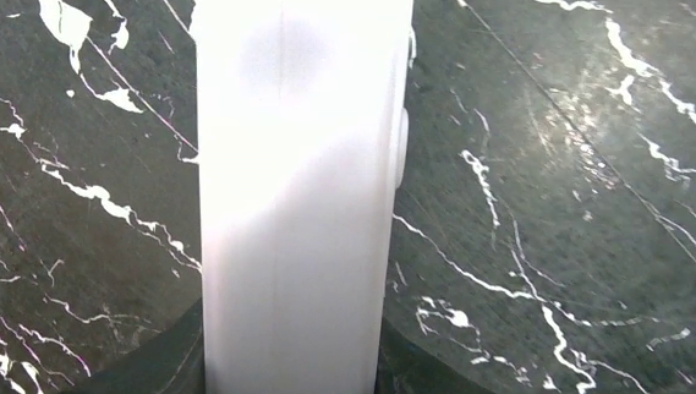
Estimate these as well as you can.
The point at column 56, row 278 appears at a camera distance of 20.3 cm.
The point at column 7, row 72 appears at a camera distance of 17.6 cm.
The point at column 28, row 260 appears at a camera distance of 20.2 cm.
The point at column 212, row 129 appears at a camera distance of 8.2 cm.
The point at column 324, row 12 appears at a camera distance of 7.6 cm.
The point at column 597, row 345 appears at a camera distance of 18.6 cm.
